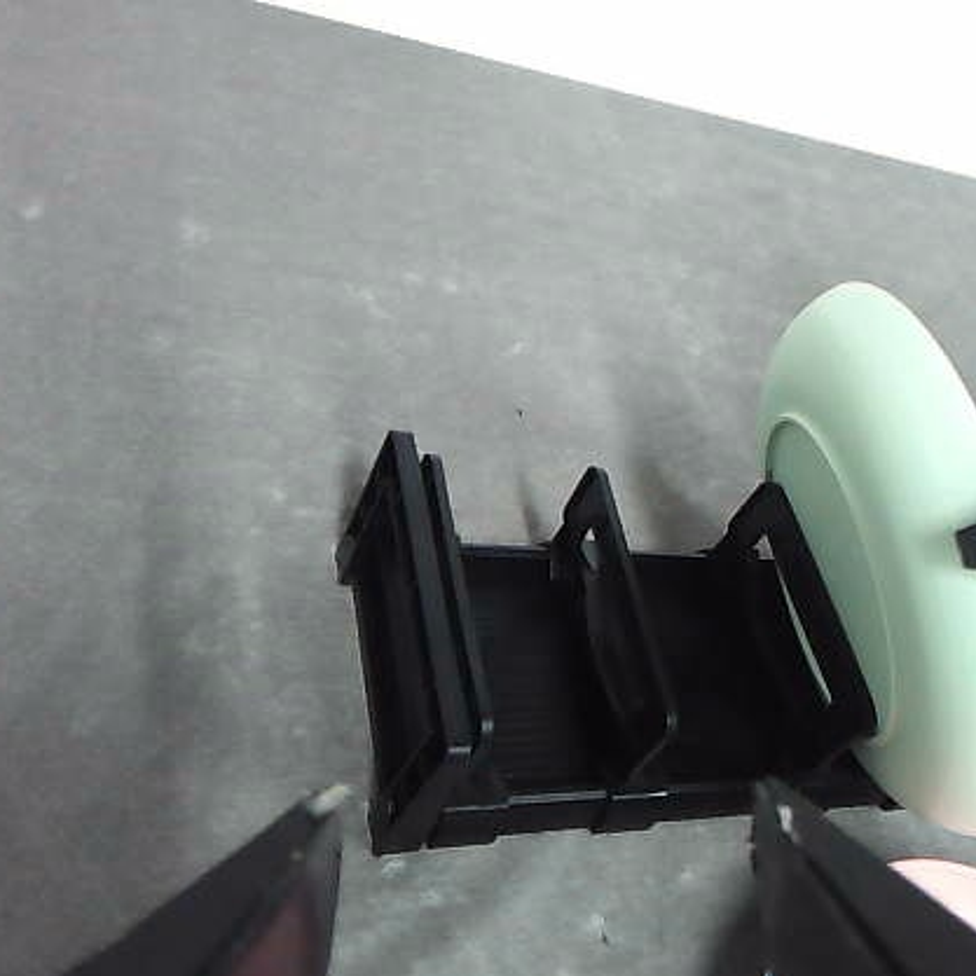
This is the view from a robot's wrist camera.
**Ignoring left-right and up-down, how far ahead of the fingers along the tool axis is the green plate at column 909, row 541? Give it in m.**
It's 0.180 metres.

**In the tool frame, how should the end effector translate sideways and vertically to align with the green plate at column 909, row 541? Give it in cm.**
The gripper should go 10.1 centimetres right and 2.9 centimetres down.

